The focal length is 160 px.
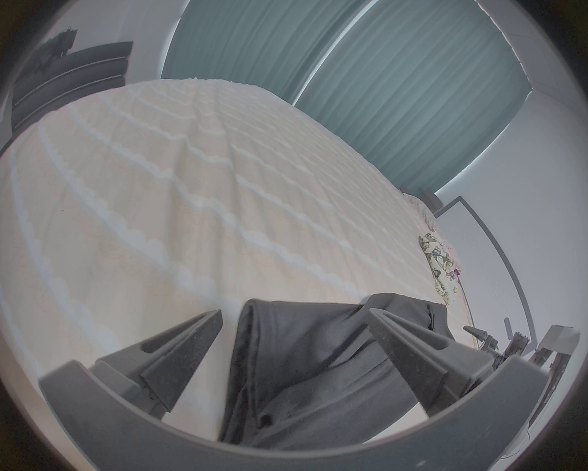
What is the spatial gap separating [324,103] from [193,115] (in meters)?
1.388

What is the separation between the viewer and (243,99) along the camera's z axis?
486 mm

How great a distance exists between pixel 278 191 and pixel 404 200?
122.6cm

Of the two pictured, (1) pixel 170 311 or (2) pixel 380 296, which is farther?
(2) pixel 380 296

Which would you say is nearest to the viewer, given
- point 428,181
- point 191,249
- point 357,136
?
point 191,249

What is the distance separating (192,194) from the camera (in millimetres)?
159

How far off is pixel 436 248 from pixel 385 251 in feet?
1.507

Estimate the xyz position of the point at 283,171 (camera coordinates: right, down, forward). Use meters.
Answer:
(-0.019, -0.124, 0.295)

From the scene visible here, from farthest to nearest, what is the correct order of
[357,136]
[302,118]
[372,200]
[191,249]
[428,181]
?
[428,181] → [357,136] → [302,118] → [372,200] → [191,249]

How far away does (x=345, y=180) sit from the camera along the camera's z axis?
1.559 feet

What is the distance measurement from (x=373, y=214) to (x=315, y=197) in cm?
23.5

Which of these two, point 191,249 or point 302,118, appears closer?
point 191,249

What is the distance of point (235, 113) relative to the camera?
0.361 m

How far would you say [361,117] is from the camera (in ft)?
3.871

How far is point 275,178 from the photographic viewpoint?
10.47 inches

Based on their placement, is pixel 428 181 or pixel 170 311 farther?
pixel 428 181

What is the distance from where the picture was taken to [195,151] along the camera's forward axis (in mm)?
197

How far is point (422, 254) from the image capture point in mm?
559

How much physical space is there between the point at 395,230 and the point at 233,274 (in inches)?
20.98

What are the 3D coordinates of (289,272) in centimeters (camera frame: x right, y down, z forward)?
(-0.5, 4.2, 17.6)

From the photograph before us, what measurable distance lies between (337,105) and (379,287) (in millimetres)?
1554

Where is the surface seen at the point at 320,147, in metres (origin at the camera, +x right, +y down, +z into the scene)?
(0.104, -0.337, 0.558)

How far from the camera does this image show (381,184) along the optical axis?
0.843m
